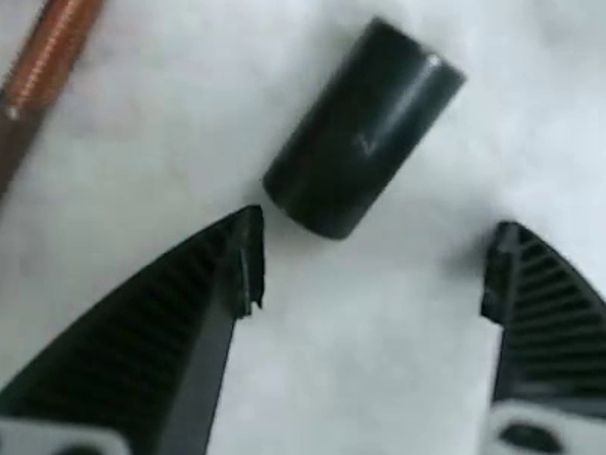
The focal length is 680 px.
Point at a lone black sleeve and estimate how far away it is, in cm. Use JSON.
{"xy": [362, 127], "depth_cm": 11.7}
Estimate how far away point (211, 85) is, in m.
0.130
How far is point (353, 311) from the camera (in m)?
0.136
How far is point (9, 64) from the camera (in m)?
0.134
